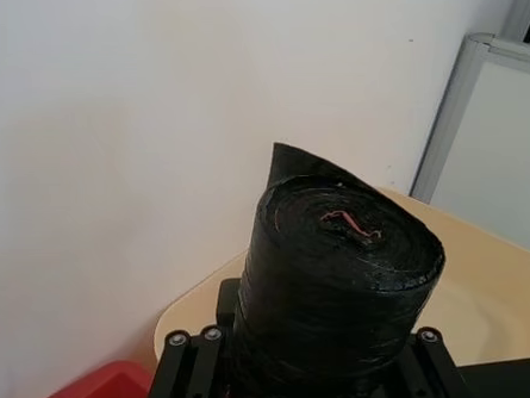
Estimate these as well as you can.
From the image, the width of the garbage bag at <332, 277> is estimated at 4.1 centimeters.
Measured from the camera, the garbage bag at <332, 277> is 9.3 centimeters away.
